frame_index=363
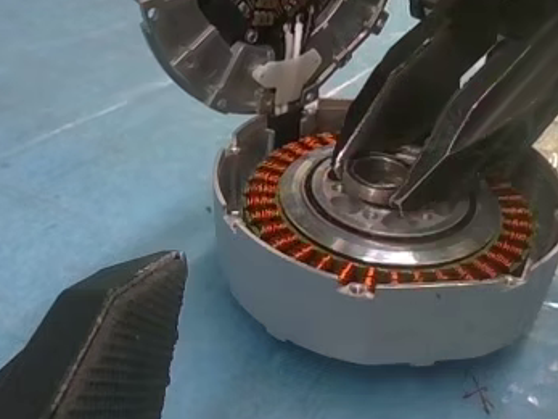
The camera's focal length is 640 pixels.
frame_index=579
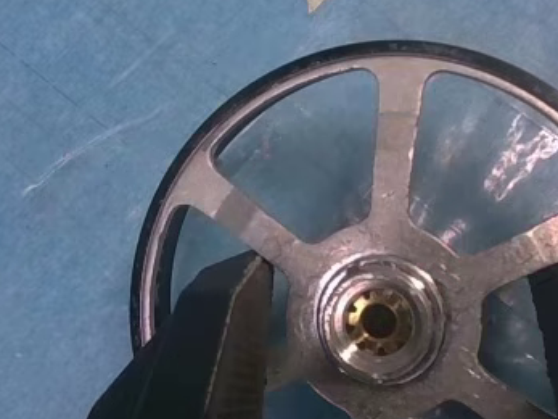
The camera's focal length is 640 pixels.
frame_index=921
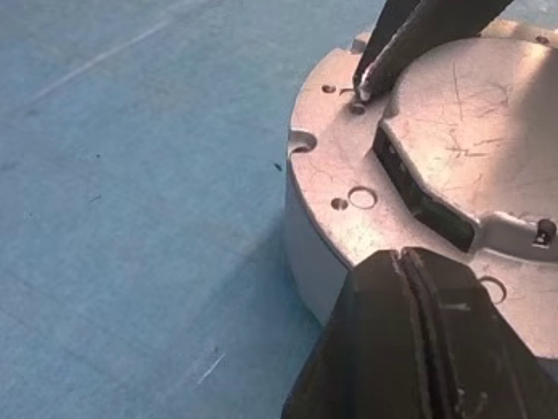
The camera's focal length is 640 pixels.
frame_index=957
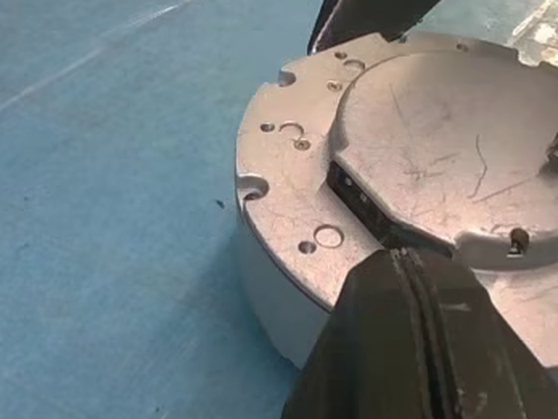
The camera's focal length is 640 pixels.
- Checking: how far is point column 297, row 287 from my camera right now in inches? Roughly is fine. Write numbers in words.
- four inches
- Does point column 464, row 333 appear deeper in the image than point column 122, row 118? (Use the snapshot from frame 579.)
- no
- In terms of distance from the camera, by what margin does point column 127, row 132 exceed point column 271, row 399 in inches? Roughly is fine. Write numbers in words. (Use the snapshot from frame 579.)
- one inch
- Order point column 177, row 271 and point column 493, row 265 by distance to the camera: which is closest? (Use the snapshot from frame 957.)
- point column 493, row 265
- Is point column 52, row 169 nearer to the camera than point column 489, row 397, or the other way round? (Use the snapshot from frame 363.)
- point column 489, row 397
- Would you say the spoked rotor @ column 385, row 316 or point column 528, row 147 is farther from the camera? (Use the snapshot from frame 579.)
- point column 528, row 147
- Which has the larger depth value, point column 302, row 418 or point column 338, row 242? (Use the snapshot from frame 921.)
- point column 338, row 242
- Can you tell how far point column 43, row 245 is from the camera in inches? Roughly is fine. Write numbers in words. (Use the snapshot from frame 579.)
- five inches
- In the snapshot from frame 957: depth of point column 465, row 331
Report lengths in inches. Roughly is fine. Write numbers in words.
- three inches
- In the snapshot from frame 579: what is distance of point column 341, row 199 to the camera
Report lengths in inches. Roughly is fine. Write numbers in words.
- five inches
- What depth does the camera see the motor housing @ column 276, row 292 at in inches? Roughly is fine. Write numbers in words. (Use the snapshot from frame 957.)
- four inches
